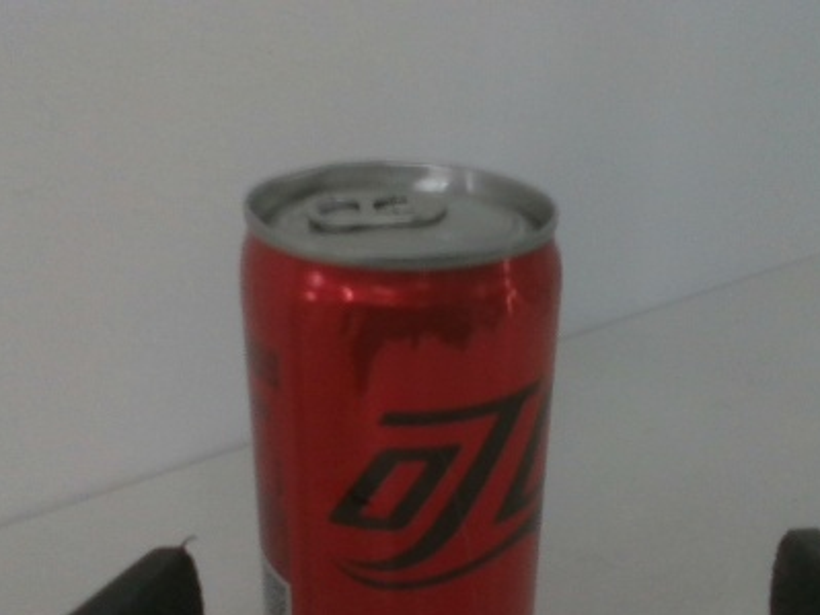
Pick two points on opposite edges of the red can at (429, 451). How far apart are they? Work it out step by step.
True size ≈ 5.1 cm
Endpoints: (255, 451), (543, 451)
Size in pixels = 543 − 255 = 288 px
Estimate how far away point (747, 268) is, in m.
0.53
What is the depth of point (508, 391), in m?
0.15
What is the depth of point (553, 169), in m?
0.41
